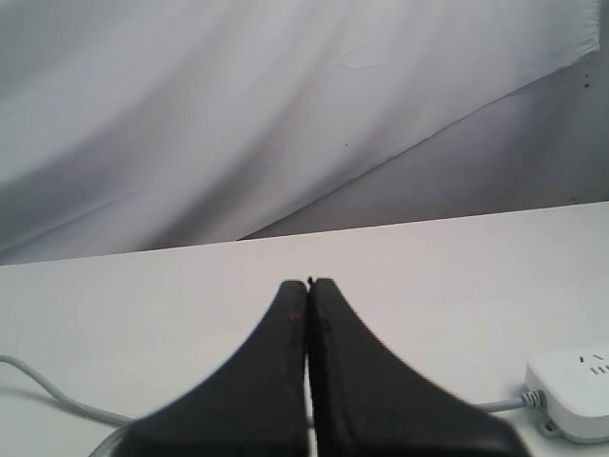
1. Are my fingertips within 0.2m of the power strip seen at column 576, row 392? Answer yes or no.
No.
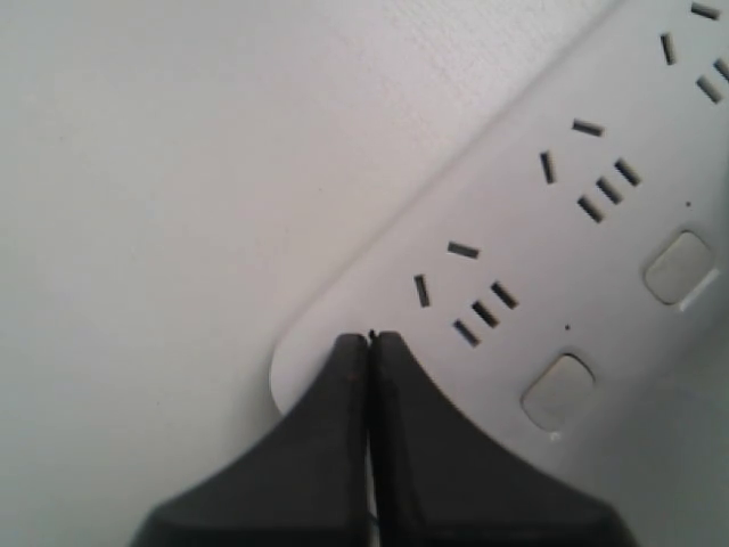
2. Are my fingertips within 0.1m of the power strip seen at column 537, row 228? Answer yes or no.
Yes.
